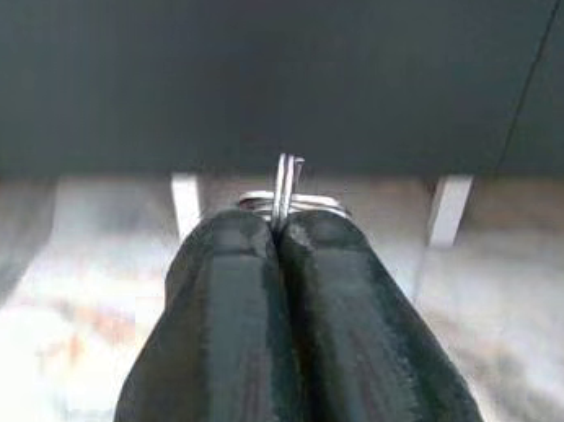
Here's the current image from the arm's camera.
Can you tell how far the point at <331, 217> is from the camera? 8.7 centimetres
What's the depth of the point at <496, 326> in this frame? 94.7 centimetres
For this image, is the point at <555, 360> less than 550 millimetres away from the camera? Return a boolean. false
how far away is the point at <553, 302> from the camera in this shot 98.1 centimetres
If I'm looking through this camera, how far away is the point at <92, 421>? 83.7 centimetres
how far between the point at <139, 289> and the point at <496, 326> 52.8 centimetres
